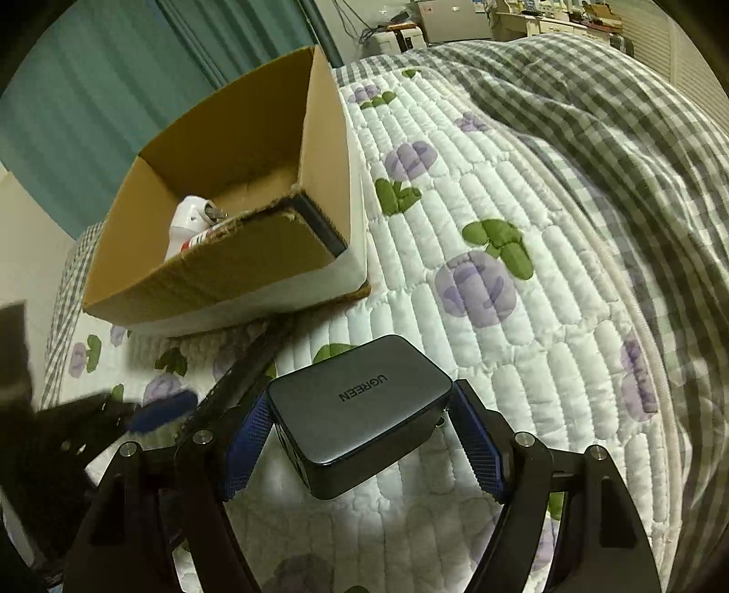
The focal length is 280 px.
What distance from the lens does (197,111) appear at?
0.181m

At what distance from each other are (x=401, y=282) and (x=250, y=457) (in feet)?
0.439

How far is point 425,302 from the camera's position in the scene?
0.160m

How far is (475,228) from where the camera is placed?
15.8 centimetres

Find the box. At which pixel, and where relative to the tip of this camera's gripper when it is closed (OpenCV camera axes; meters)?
(218, 273), offset (-0.070, -0.052, -0.008)

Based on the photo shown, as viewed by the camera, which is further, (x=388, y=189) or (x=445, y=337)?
(x=388, y=189)

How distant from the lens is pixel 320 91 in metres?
0.130

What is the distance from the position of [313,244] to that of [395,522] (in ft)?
0.484

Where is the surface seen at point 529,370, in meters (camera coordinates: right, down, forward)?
(0.080, 0.031, 0.116)

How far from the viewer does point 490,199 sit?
0.160 m

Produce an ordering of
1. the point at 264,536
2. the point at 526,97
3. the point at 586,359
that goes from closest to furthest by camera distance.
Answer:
the point at 586,359 → the point at 264,536 → the point at 526,97

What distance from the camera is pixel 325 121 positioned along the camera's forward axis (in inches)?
5.13

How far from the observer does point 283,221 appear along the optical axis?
9.9 cm

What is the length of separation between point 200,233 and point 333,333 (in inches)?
6.49

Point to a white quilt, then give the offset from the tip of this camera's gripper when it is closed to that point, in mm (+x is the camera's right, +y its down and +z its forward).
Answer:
[492,255], offset (72, -66, 18)

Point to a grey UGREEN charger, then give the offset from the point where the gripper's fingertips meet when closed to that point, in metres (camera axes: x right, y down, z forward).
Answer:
[359, 405], offset (-0.002, -0.006, -0.046)

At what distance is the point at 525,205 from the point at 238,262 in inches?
6.47

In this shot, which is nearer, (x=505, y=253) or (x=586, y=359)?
(x=586, y=359)

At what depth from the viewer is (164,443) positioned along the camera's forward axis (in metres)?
0.163

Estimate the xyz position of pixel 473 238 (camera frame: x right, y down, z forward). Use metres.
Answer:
(0.066, -0.041, 0.157)

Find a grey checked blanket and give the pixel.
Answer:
(614, 136)
